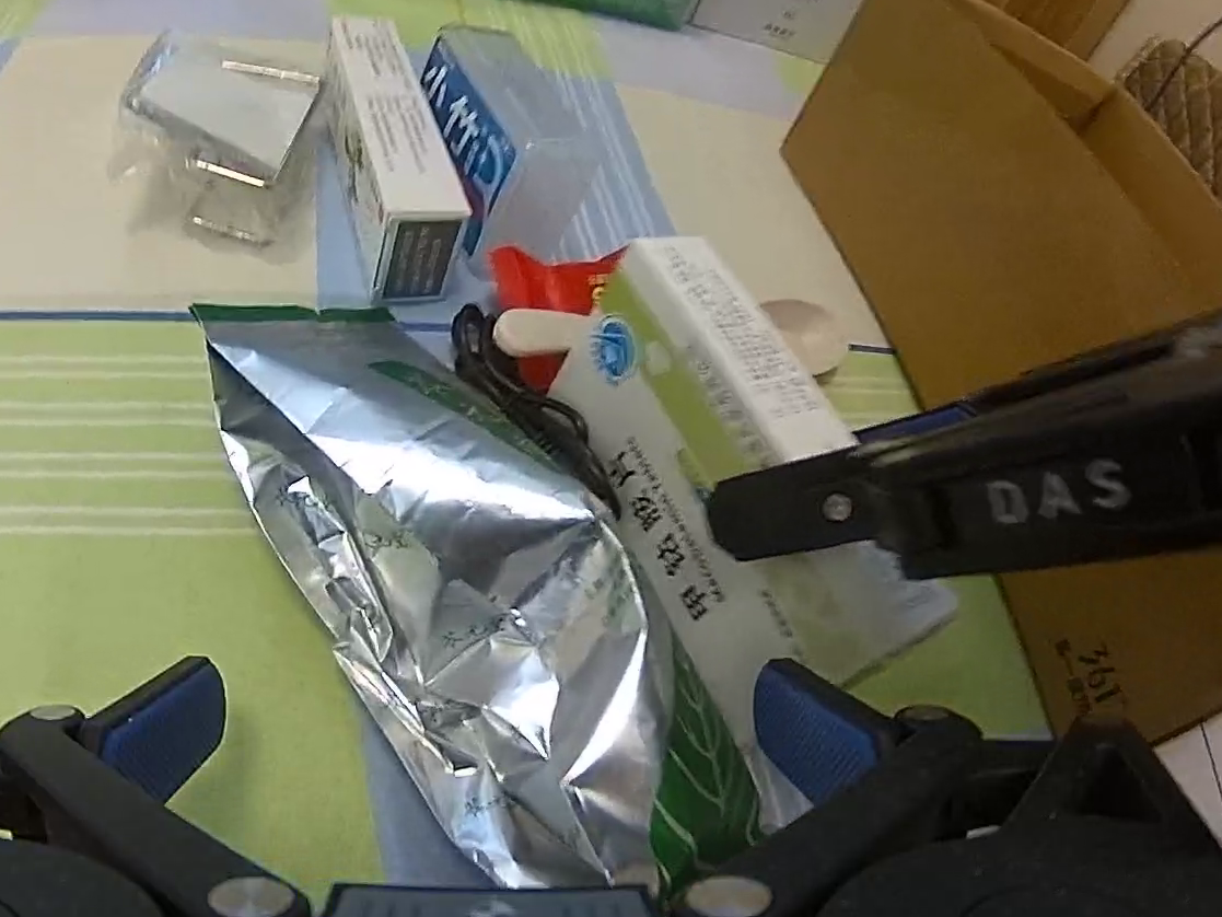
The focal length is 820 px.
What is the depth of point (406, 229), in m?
0.23
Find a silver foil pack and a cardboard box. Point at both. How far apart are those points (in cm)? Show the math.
Silver foil pack: at (474, 591), depth ~ 17.2 cm
Cardboard box: at (1014, 221), depth ~ 24.1 cm
Gap across the image ~ 22.3 cm
Depth gap = 24.1 - 17.2 = 6.9 cm
Distance = sqrt(gap across the image**2 + depth gap**2) = sqrt(22.3**2 + 6.9**2) = 23.3 cm
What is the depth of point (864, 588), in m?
0.16
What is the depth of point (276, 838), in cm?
16.3
